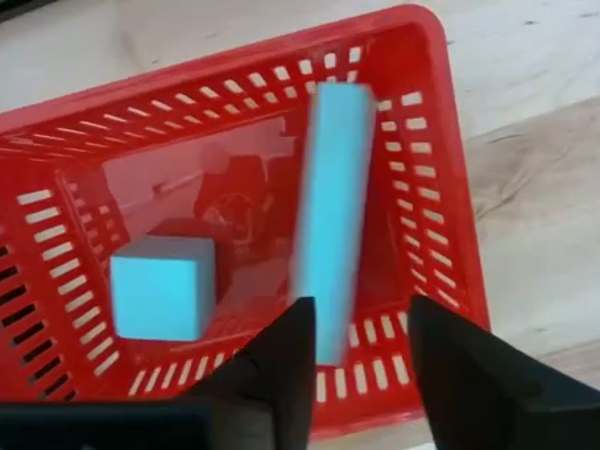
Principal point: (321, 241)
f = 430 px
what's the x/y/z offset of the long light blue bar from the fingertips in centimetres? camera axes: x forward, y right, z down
(2.4, -0.5, -3.3)
